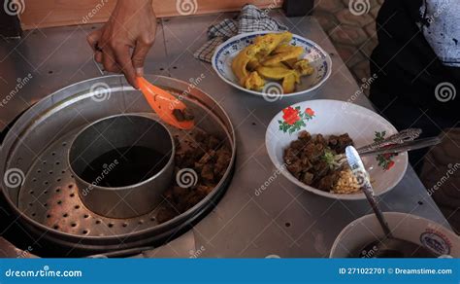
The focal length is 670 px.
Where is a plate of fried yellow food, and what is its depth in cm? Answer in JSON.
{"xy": [272, 63], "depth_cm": 121.2}
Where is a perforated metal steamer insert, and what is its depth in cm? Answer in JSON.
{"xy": [64, 196], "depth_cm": 110.7}
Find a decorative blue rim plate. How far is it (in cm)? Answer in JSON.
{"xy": [299, 41], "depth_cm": 127.2}
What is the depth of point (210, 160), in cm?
112.3
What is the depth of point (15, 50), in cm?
127.1
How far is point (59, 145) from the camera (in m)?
1.197
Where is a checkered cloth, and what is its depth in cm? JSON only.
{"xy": [237, 27], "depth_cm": 131.4}
